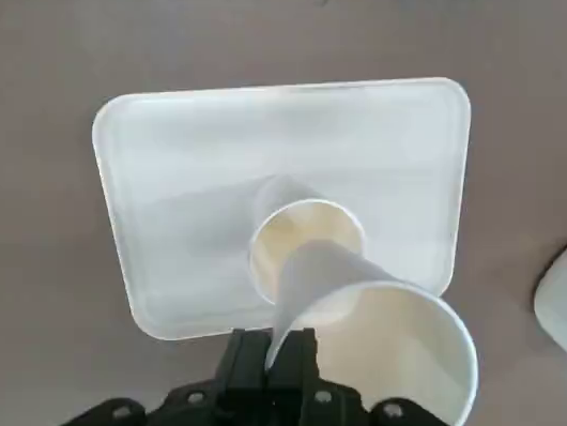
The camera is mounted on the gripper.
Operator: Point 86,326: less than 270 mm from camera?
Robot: no
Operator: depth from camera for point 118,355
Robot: approximately 390 mm
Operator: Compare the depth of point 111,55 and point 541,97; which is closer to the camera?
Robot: point 111,55
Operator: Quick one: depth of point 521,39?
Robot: approximately 339 mm
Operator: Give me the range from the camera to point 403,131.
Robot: approximately 350 mm
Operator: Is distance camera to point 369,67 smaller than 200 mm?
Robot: no
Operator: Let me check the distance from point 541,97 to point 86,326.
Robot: approximately 457 mm
